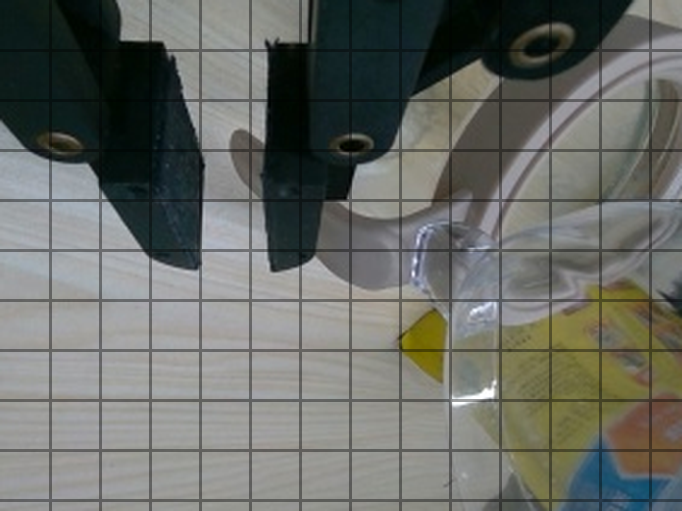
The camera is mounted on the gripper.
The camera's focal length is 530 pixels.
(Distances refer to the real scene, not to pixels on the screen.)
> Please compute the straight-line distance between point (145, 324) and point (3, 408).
2.6 in
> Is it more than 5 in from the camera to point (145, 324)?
yes
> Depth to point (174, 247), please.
3.6 in
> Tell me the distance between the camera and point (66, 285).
7.0 in
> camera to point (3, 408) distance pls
7.6 in
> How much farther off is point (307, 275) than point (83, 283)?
2.3 in
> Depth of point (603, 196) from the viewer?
6.7 in
